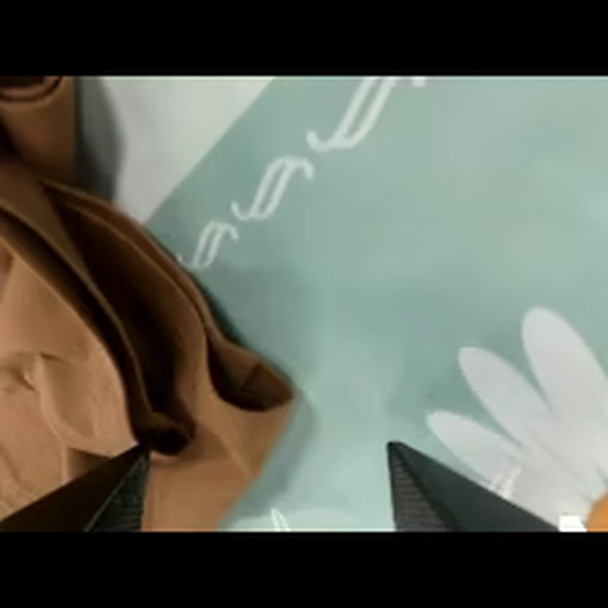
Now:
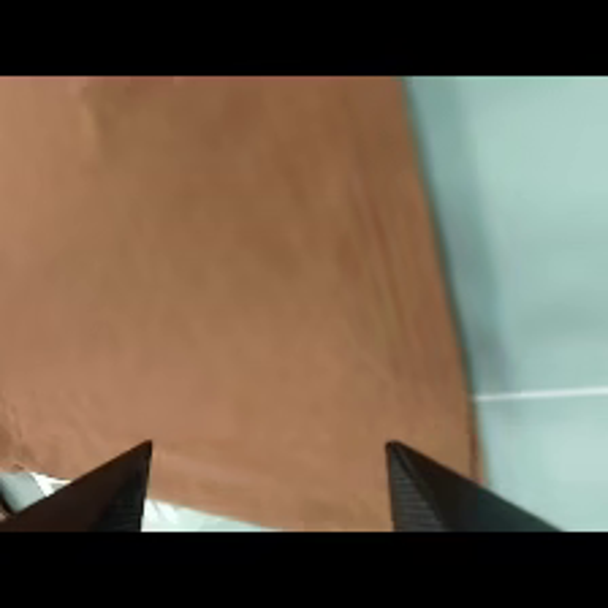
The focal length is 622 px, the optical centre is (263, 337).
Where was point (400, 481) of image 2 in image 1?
on the gripper
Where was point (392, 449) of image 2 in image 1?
on the gripper
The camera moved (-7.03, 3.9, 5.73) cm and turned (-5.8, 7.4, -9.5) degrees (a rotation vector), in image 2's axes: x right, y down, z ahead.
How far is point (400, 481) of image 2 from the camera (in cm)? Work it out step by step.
Same point in image 1: it moves with the camera, so can't triangulate
Estimated depth ≈ 18.1 cm
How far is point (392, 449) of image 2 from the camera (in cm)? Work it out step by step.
Same point in image 1: it moves with the camera, so can't triangulate
Estimated depth ≈ 18.9 cm
